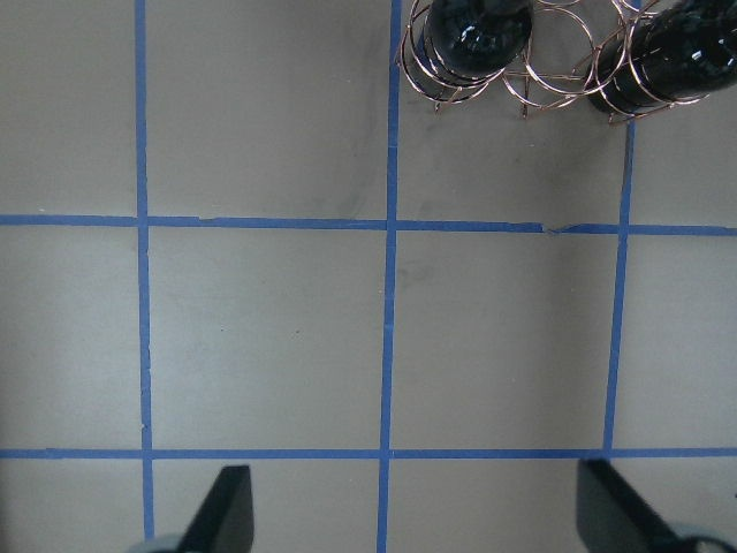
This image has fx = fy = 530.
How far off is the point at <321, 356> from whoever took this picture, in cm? 54.3 cm
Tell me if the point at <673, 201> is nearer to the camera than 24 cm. No
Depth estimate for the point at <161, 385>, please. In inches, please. 21.2 in
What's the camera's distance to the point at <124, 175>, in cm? 51.4 cm
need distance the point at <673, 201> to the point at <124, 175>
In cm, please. 54.6 cm
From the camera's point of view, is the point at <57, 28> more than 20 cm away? Yes
